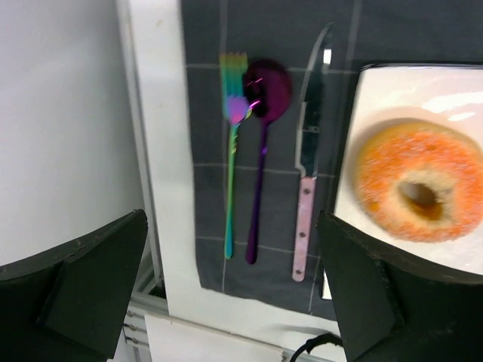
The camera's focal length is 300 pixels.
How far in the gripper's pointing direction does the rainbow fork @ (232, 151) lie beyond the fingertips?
11.5 centimetres

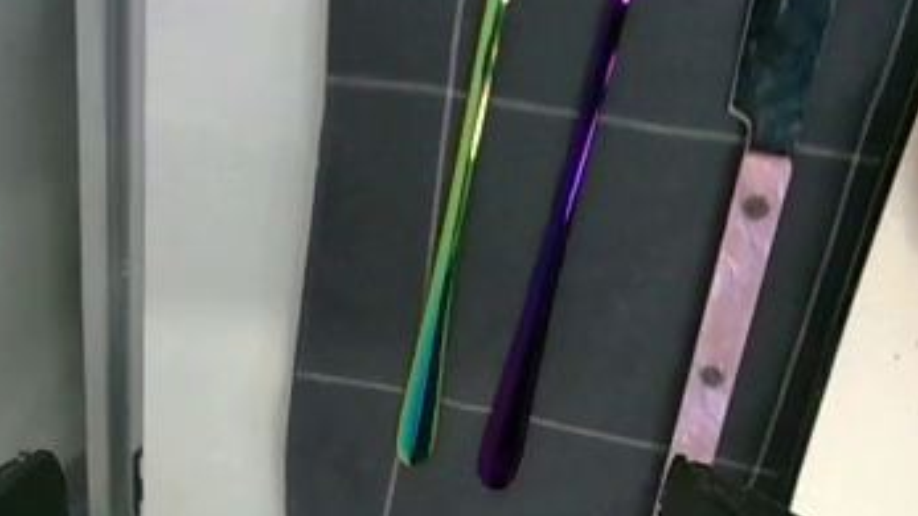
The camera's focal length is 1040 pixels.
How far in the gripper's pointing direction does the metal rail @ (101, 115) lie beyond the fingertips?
19.5 centimetres

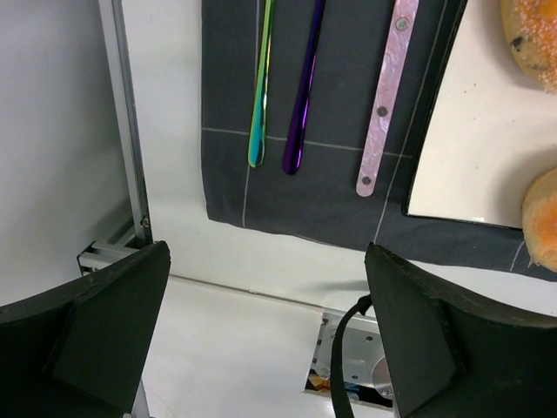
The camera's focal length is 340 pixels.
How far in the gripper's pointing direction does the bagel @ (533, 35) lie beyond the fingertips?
6.9 centimetres

